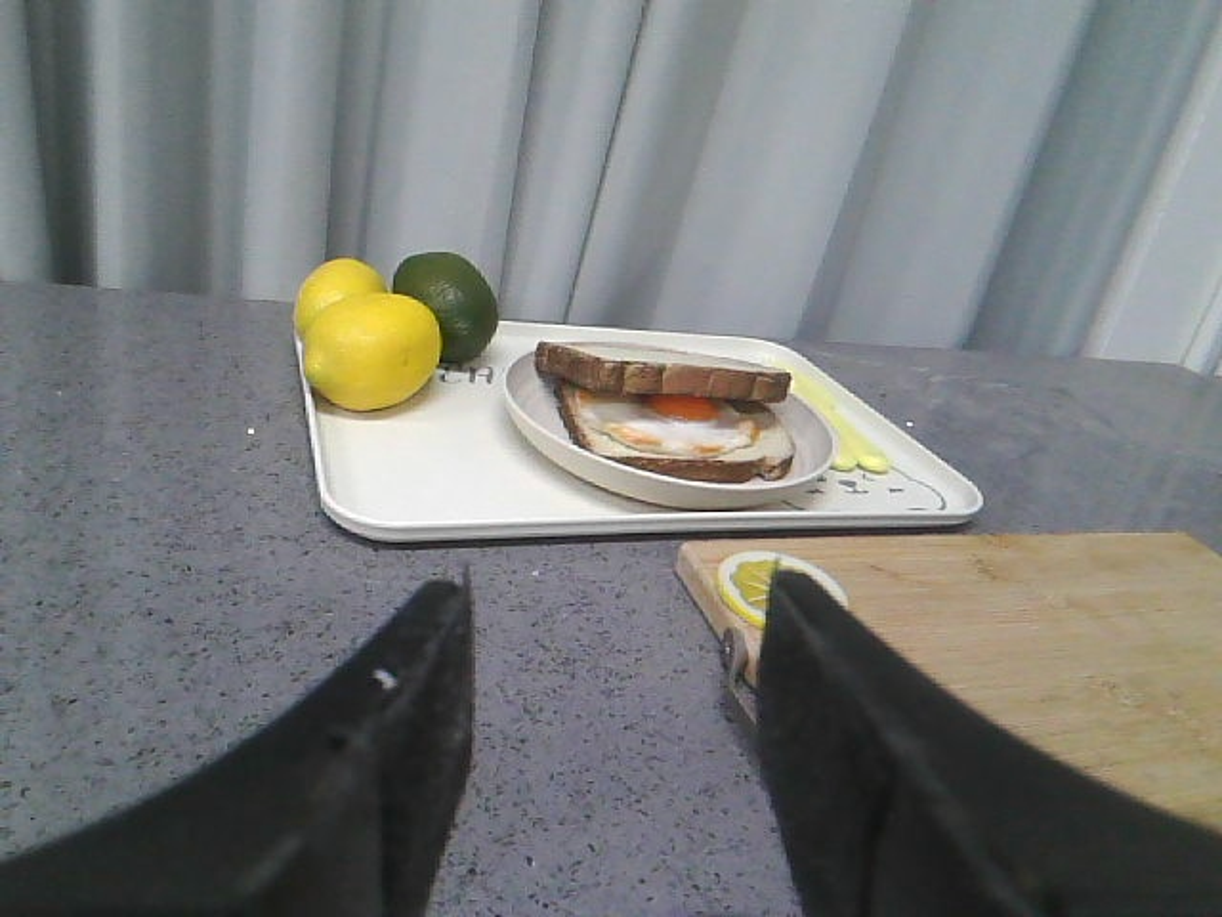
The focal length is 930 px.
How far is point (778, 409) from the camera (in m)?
0.585
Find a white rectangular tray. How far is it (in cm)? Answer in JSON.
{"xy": [440, 467], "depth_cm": 48.5}
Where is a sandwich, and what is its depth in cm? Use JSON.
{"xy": [652, 409], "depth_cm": 52.5}
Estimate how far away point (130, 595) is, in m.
0.357
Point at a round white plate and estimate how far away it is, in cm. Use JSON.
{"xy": [760, 491], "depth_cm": 48.2}
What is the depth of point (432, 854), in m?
0.097
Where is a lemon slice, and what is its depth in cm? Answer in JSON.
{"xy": [745, 574], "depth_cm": 41.5}
